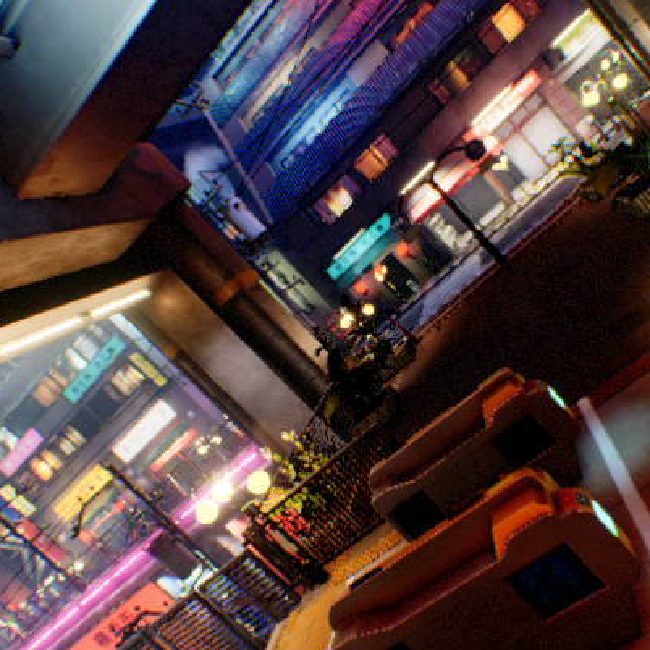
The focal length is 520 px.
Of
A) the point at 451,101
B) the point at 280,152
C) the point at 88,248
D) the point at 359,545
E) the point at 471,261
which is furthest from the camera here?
the point at 280,152

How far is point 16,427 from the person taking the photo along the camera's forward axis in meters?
36.6

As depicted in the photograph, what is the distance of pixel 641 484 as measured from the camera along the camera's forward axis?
3.97 meters

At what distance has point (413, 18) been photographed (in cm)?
2471

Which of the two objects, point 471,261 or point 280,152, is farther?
point 280,152

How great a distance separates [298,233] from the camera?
26.1 m

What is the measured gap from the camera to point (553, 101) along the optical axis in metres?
22.4

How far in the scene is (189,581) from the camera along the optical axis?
2013 centimetres

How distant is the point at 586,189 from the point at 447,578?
11.3 m

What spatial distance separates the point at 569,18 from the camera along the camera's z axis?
20299 millimetres

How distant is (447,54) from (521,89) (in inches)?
147

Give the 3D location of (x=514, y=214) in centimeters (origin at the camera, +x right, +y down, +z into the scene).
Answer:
(853, -494, 2227)

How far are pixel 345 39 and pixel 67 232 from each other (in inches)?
808

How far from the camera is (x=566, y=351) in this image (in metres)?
6.93

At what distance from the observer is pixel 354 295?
27.5 meters

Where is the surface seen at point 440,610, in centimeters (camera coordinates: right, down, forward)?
(78, 189, 334)

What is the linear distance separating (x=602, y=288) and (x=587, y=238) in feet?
10.2

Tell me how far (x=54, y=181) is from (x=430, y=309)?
45.9 ft

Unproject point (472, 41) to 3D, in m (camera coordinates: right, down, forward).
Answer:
(6.73, -12.75, 22.74)

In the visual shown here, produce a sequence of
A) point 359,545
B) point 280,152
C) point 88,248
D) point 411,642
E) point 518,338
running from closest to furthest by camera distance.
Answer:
point 411,642 → point 359,545 → point 518,338 → point 88,248 → point 280,152

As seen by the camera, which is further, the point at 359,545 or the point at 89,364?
the point at 89,364

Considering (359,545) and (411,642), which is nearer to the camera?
(411,642)

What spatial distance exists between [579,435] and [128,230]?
1003cm
